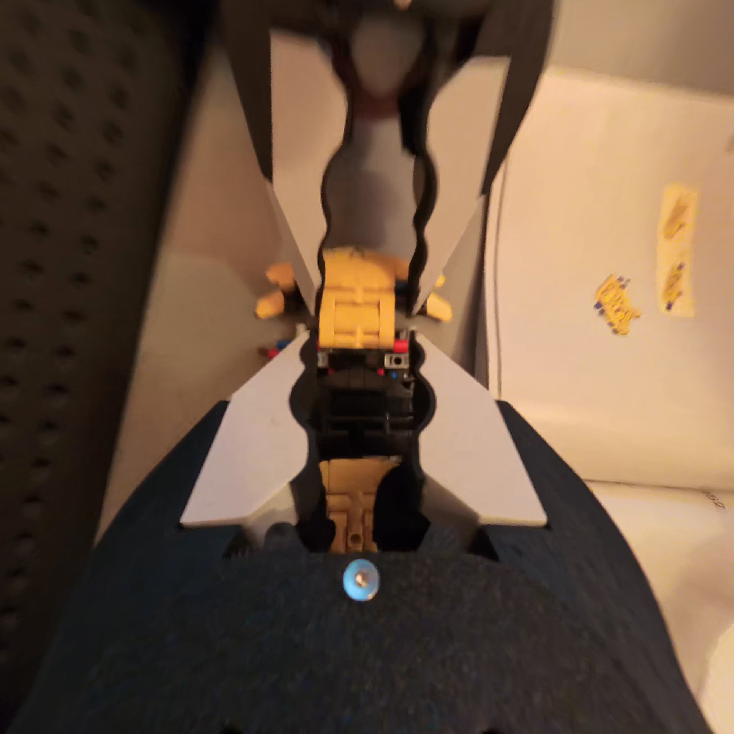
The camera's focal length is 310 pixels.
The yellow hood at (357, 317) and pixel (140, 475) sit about 17.4 cm from each other.
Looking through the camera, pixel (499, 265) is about 20.1 cm away.
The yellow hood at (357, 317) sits 16.5 cm from the camera.
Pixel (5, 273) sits 16.8 cm from the camera.
